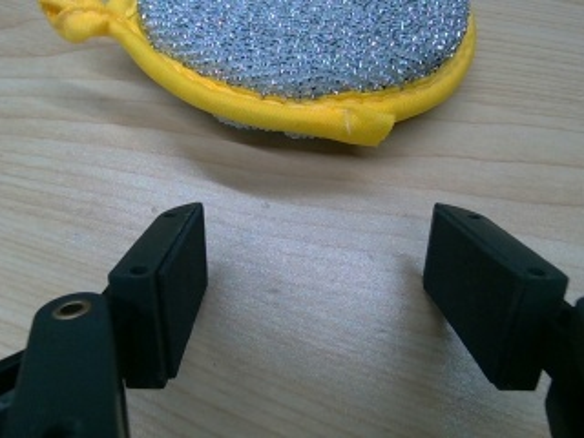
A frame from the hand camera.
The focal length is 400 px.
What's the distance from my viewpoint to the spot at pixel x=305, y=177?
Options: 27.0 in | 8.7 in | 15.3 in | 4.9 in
4.9 in
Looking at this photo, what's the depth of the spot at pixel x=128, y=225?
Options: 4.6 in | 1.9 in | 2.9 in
4.6 in
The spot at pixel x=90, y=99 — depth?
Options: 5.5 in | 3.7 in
5.5 in
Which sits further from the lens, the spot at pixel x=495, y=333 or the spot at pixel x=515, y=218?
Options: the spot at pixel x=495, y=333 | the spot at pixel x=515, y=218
the spot at pixel x=515, y=218
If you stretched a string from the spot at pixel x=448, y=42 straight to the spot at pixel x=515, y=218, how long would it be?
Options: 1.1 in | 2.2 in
2.2 in
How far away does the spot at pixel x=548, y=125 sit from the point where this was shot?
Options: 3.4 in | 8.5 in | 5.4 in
5.4 in
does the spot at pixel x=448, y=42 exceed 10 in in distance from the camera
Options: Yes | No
No
